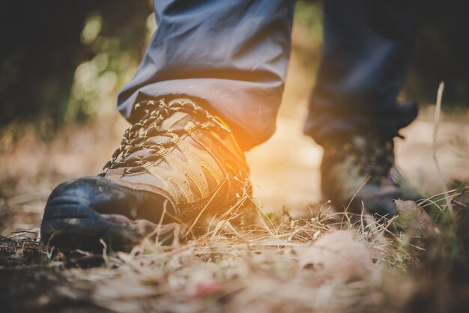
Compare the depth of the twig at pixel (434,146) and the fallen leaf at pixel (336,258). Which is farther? the twig
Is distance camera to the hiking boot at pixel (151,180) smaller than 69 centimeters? yes
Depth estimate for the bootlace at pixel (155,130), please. 49.1 centimeters
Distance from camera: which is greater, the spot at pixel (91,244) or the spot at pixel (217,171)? the spot at pixel (217,171)
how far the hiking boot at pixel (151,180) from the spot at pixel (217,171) 9.4 centimeters
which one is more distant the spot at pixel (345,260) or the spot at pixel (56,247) the spot at pixel (56,247)
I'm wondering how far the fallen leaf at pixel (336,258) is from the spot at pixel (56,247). 25.5 centimeters
